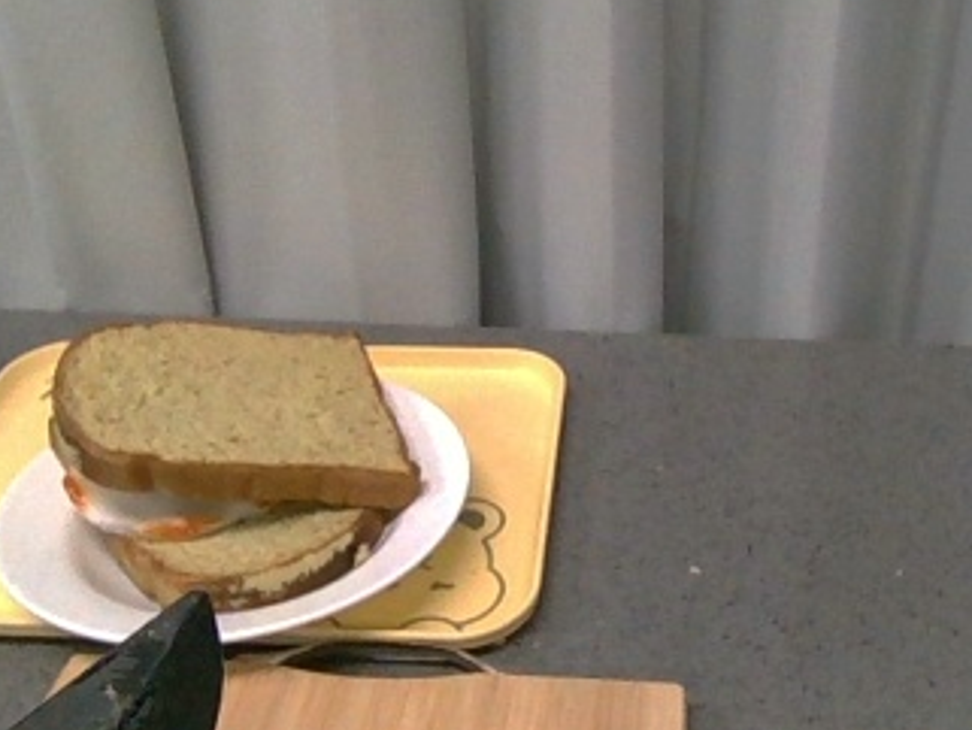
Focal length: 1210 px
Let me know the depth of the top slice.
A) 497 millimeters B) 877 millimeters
A) 497 millimeters
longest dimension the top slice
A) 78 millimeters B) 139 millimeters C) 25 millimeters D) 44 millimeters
B) 139 millimeters
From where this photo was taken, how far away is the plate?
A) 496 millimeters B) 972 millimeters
A) 496 millimeters
